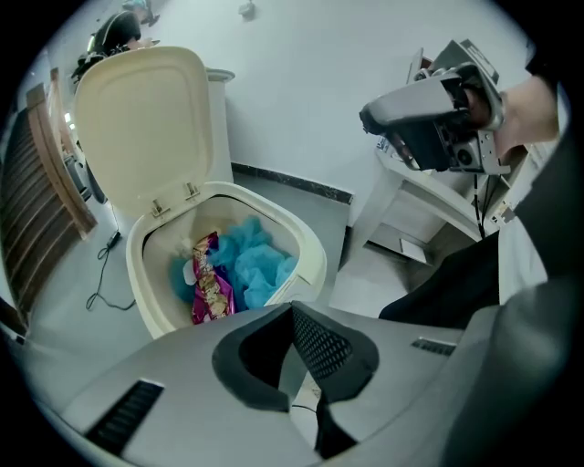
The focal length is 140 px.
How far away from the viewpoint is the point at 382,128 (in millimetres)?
87

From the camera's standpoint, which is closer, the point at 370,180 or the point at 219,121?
the point at 219,121

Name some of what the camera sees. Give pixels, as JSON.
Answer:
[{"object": "purple wrapper", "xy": [209, 285]}]

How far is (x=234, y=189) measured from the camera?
0.24 metres

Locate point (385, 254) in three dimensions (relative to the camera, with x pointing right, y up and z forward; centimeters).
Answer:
(85.1, -20.4, 112.0)

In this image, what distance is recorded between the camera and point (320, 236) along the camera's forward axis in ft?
2.65

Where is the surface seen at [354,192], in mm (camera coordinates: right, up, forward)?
(470, 305, 978)

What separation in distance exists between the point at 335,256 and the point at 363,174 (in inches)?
24.34

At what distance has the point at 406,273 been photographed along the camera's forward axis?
1.01m

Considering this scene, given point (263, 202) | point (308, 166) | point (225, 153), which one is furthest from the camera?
point (308, 166)

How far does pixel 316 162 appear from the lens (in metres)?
0.94

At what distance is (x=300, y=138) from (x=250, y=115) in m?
0.45

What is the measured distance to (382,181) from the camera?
2.317 feet

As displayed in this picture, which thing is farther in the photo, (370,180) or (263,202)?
(370,180)

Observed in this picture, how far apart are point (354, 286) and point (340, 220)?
1.626 feet

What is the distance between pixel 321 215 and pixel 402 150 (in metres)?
0.82

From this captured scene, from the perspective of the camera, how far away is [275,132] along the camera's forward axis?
2.911 ft

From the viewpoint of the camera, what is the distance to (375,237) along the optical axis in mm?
836
